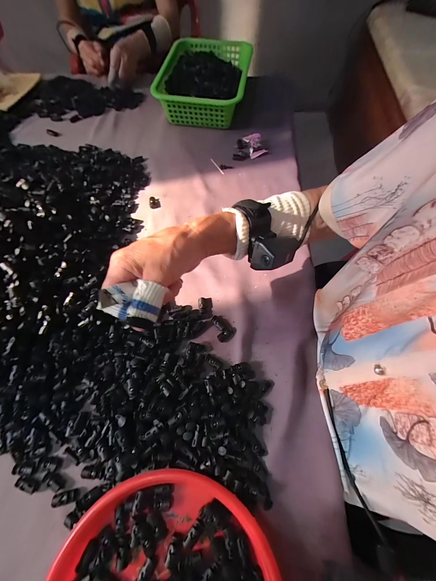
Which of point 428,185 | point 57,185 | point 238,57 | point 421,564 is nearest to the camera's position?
point 428,185

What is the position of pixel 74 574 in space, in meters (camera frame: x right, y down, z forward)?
(-0.164, 0.326, 0.253)

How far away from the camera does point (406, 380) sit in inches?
8.30

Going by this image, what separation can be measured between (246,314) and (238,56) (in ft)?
2.486

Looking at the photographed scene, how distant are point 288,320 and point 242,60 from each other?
73.1 centimetres

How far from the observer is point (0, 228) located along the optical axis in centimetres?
33.3

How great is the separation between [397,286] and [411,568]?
36.5 cm

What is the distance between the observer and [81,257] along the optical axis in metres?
0.361

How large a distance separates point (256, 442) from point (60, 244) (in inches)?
17.01

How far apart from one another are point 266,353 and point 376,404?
0.489ft

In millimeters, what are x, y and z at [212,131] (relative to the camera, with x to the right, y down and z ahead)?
(-15, -410, 567)

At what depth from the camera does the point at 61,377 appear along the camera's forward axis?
0.324 meters

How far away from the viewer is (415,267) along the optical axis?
186 mm

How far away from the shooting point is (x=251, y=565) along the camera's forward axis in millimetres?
252

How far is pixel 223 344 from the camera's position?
1.193 ft

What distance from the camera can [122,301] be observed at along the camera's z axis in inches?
7.48

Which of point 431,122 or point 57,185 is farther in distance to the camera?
point 57,185

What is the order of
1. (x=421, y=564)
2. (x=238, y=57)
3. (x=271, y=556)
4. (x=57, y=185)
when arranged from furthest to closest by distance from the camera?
(x=238, y=57)
(x=57, y=185)
(x=421, y=564)
(x=271, y=556)

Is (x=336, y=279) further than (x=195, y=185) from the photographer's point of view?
No

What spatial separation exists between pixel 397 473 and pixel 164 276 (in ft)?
1.041

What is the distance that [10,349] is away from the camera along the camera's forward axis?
0.310 meters

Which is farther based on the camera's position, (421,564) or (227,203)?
(227,203)

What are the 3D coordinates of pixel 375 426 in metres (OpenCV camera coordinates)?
(0.181, 0.157, 0.253)
